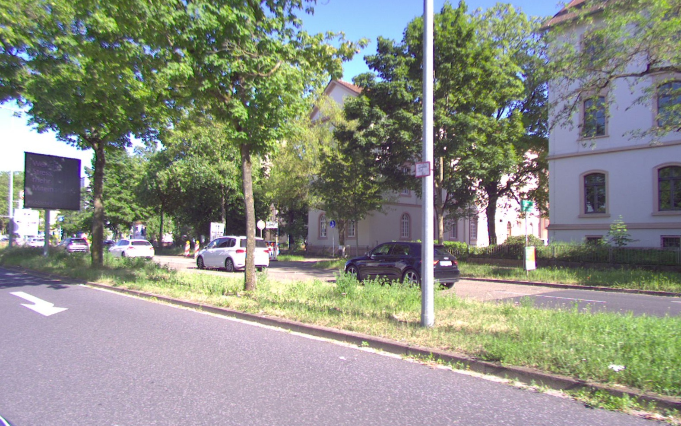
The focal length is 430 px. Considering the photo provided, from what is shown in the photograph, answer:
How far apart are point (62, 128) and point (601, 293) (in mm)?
18873

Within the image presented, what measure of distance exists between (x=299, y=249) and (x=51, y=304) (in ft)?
98.9

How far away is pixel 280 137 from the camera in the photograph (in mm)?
9402

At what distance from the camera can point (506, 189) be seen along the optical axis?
1270 inches

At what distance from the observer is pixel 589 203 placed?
23.5m

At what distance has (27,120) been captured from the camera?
1480cm

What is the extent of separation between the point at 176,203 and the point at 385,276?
1631 inches

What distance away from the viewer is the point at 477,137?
2270 cm

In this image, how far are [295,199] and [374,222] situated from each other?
22.2 ft

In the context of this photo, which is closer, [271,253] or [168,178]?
[271,253]

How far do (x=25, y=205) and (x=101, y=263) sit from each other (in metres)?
14.7

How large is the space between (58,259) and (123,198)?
43.7m

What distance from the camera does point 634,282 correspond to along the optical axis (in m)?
13.4

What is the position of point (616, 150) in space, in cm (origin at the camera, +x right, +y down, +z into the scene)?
(1466, -322, 2233)

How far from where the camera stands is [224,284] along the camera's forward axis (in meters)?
11.2

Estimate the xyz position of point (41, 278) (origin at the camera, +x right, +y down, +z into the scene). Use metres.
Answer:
(-10.77, 2.33, 15.99)

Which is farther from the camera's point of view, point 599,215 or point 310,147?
point 310,147

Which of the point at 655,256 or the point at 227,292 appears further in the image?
the point at 655,256

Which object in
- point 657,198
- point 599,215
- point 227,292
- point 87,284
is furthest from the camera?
point 599,215

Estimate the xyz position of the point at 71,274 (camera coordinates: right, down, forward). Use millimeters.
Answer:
(-9221, 2077, 15165)

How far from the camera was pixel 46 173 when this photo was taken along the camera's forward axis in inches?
890

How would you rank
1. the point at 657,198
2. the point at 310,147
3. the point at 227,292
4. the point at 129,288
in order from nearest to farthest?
1. the point at 227,292
2. the point at 129,288
3. the point at 657,198
4. the point at 310,147

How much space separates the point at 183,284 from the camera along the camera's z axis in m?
11.3
